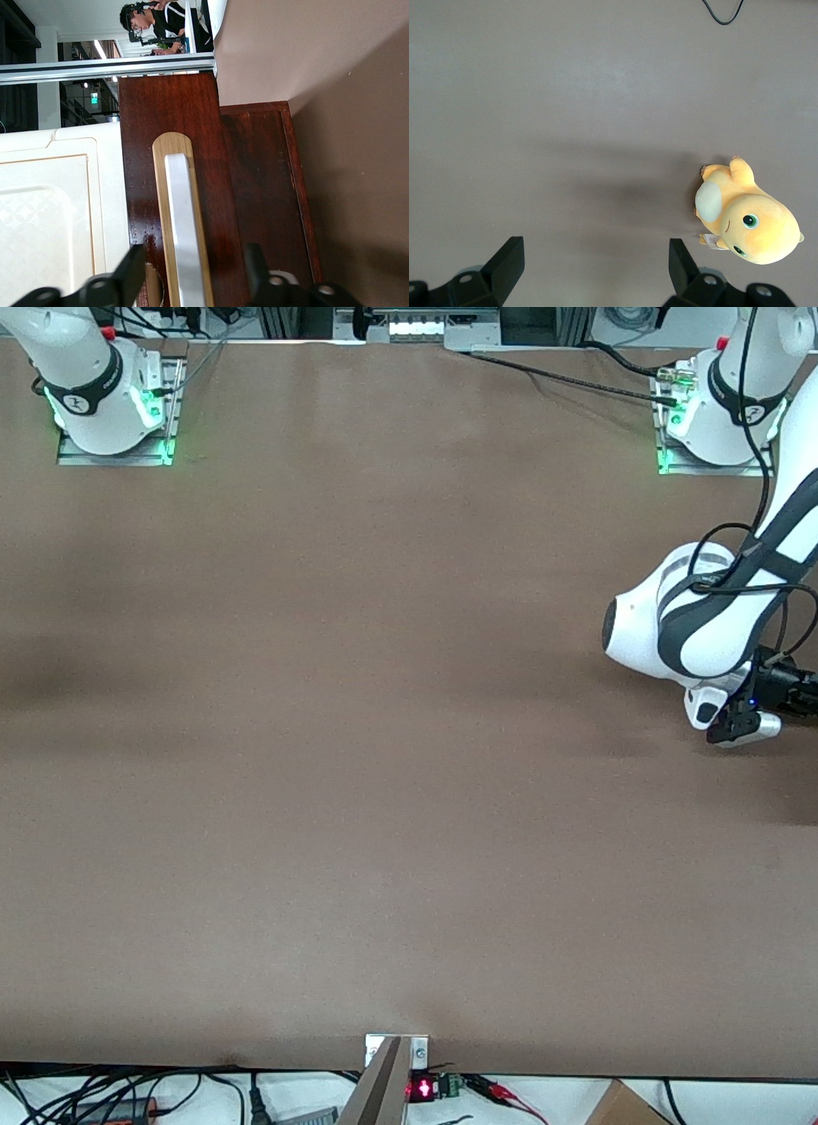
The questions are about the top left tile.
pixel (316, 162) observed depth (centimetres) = 28
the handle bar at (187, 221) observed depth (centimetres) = 16
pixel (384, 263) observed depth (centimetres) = 20
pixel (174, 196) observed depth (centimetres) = 16
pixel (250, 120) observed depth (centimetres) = 32
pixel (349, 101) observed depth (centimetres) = 21
